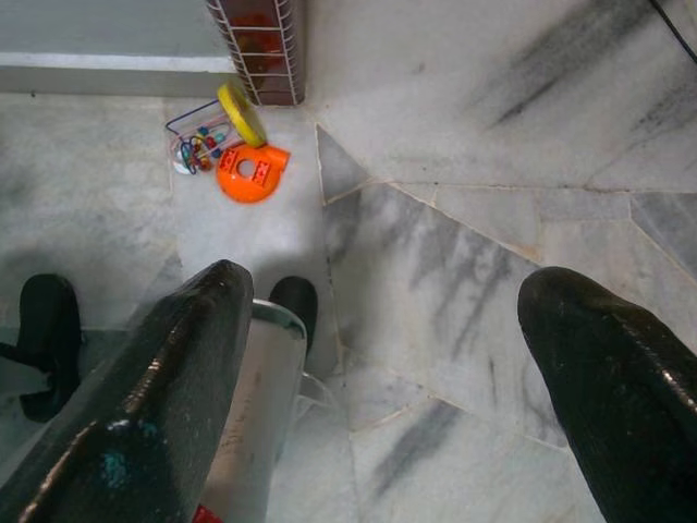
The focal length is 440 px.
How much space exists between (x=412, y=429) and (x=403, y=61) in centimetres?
54.4

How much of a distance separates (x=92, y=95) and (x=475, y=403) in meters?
0.713

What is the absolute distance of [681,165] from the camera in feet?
2.211

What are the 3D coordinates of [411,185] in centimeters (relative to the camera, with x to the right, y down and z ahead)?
(9.6, -10.6, 65.0)

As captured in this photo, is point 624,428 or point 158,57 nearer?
point 624,428

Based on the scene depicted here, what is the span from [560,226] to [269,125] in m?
0.459

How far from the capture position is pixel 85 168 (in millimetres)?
626

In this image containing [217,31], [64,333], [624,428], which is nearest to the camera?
[624,428]

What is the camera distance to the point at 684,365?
2.44 inches

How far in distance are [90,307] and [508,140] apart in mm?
658

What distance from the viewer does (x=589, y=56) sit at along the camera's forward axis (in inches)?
26.19

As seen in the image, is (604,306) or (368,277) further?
(368,277)

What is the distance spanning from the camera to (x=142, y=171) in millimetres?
629

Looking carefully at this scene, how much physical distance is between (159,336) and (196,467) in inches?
0.94

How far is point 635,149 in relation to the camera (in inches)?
26.33

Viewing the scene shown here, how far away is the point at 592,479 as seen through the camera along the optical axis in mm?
76

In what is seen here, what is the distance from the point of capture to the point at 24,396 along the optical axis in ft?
1.859

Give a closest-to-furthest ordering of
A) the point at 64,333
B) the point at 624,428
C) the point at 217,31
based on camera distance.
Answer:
the point at 624,428 < the point at 217,31 < the point at 64,333

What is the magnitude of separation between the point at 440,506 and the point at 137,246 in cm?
58.6

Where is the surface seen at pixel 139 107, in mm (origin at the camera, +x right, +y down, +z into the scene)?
(-295, -215, 627)

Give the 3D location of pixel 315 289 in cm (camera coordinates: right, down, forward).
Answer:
(-4.5, 4.7, 64.2)

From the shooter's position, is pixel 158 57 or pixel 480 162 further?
pixel 480 162

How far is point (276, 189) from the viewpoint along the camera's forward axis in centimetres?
64.1
